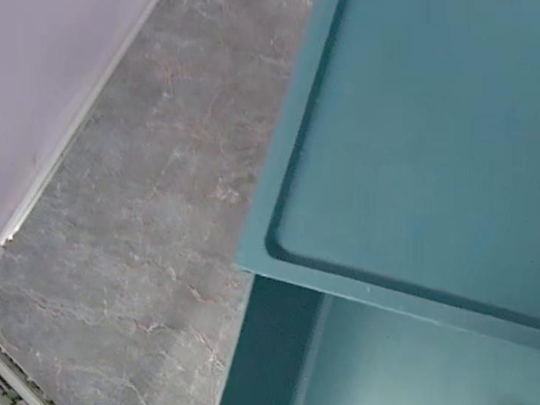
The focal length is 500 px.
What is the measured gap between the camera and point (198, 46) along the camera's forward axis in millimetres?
543

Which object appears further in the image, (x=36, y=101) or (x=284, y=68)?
(x=36, y=101)

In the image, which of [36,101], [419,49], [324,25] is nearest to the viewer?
[419,49]

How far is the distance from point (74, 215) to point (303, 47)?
1.361 ft

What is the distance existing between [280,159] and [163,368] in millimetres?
324

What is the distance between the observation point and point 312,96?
0.19 m

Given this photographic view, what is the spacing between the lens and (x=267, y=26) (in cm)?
50.9

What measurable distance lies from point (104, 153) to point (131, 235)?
88 mm

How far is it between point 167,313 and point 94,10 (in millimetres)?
314

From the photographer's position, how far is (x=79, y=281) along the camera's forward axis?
53.1cm

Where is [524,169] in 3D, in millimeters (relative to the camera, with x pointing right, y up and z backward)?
(76, 10, -139)

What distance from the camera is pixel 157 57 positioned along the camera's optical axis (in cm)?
56.4

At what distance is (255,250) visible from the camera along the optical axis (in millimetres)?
177

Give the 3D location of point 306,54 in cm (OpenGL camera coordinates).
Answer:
(1.5, 4.9, -19.2)

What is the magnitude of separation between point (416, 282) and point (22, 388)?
0.48 meters

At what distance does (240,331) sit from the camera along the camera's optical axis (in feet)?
0.65

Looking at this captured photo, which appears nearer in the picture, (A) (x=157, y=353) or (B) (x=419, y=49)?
(B) (x=419, y=49)

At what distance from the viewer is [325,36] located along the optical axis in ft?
0.62

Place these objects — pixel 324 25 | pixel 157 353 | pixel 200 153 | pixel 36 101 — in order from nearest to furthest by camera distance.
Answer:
pixel 324 25
pixel 157 353
pixel 200 153
pixel 36 101

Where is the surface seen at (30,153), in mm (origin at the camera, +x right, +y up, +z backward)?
(-231, 41, -633)

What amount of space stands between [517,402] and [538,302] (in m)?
0.08

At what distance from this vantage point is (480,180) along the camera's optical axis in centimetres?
14.6

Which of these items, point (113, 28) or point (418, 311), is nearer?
point (418, 311)
